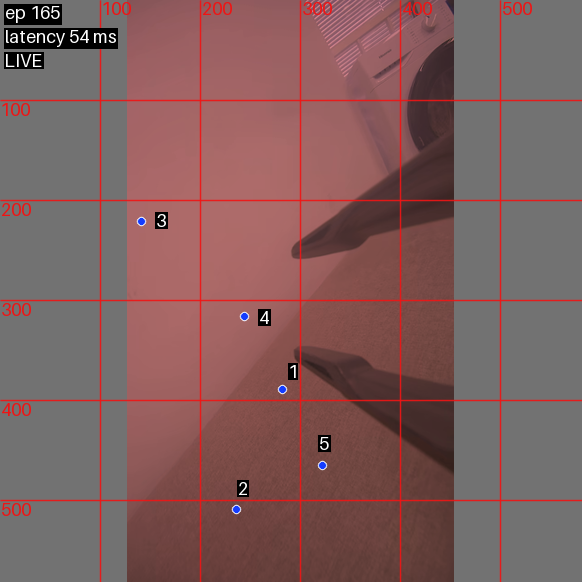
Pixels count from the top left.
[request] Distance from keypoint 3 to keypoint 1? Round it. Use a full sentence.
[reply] A straight line from keypoint 1 to keypoint 3 would be 48 centimetres long.
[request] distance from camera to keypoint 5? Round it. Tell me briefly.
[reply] The camera depth at keypoint 5 is 20 centimetres.
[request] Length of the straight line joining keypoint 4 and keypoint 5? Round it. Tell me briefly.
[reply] Keypoint 4 and keypoint 5 sit about 45 centimetres from each other.
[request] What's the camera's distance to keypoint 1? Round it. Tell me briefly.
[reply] Measured from the camera, keypoint 1 is 31 centimetres away.
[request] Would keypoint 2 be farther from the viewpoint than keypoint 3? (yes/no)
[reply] no
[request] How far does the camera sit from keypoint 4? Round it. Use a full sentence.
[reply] The distance from the camera to keypoint 4 comes out to 62 centimetres.
